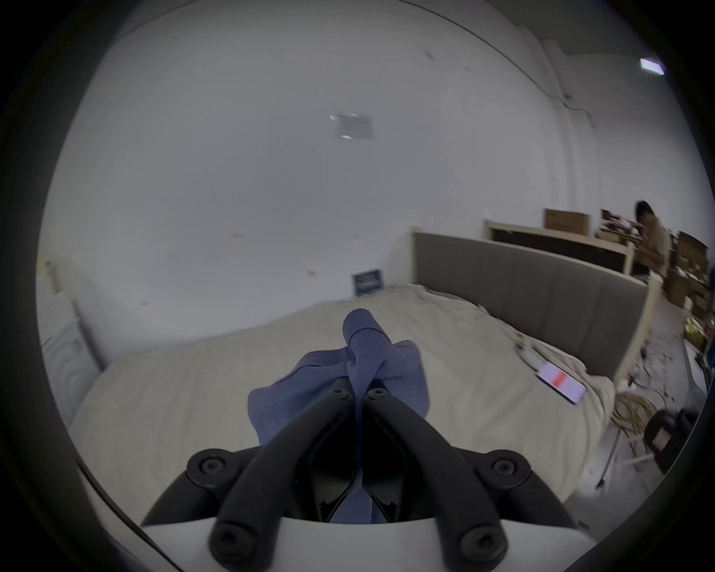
Query: Determine whether the point at 298,329 is located at a distance greater than 180 centimetres from the camera. Answer yes or no.
Result: no
Query: Give me the direct distance from the point at 298,329 to the point at 224,294. In centimeters, please. A rough figure will do. Say it as you would aloud.
Result: forty-five centimetres
Query: How far apart, point to point, are the point at 490,176 and the point at 434,172? In centimeters, please. A rough figure will do. Say it as you would aloud.
Result: sixty-nine centimetres
Query: Is the point at 224,294 out past 200 centimetres from the camera? Answer yes or no.
Result: no
Query: the point at 490,176 or the point at 374,376 nearer to camera
Result: the point at 374,376
Query: Distance between the point at 369,276 and the point at 374,376 please
In centimeters, please. A rough figure will do. Say it as you would aloud.
Result: one hundred fourteen centimetres
Query: Estimate the camera's range to the point at 298,196. In centimeters, please. A rough figure will do. Say it as you would aloud.
Result: ninety-six centimetres
Query: how far away is the point at 434,172 from the camera in this shot
In centimeters, please. A rough figure will do. Say it as you would aloud.
Result: one hundred twenty-one centimetres
